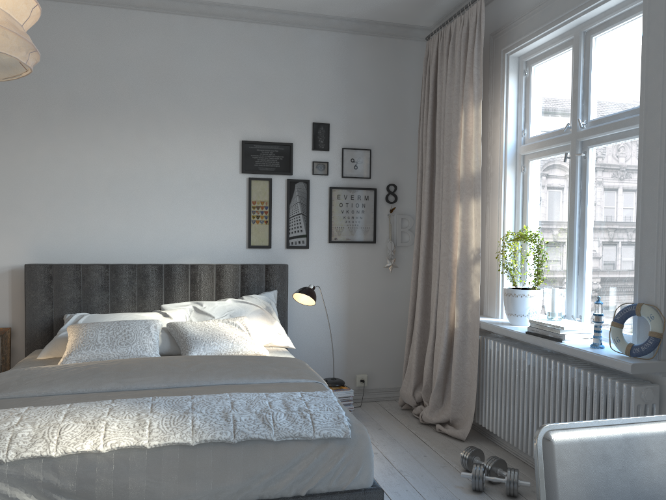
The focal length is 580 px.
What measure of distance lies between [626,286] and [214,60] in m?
2.98

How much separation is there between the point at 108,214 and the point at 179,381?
171 centimetres

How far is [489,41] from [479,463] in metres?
2.53

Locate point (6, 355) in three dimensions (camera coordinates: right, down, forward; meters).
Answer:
(-2.10, 0.61, 3.71)

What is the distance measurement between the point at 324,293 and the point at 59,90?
2.25 meters

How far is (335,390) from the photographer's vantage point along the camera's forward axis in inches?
150

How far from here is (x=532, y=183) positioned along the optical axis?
3.45 metres

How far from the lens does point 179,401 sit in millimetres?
2170

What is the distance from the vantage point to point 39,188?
3.77 m

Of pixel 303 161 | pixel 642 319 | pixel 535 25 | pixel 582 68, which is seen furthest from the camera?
pixel 303 161

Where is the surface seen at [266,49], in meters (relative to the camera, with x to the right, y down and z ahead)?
(-0.47, -1.51, 4.11)

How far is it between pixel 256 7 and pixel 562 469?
11.8 ft

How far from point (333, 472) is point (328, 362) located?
2.25 m

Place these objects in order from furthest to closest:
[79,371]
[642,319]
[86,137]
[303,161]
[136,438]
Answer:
1. [303,161]
2. [86,137]
3. [79,371]
4. [642,319]
5. [136,438]

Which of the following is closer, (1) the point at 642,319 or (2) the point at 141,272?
(1) the point at 642,319

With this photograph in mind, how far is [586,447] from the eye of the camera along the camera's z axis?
1372 millimetres

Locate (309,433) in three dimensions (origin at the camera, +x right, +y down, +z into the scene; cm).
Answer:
(-8, 61, 204)

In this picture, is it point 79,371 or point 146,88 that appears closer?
point 79,371

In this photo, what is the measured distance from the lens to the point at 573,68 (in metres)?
3.01

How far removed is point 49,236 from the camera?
3.79m

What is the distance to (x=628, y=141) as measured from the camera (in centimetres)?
272

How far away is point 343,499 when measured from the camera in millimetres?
2068

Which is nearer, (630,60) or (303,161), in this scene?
(630,60)
